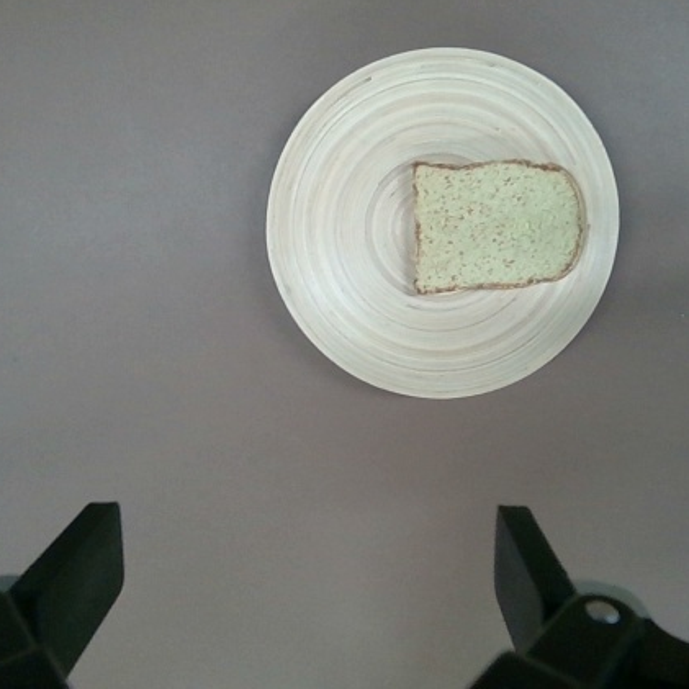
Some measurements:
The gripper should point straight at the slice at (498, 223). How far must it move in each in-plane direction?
Translate 14 centimeters to the right and 10 centimeters up.

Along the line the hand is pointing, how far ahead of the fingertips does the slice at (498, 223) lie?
It's 40 centimeters.

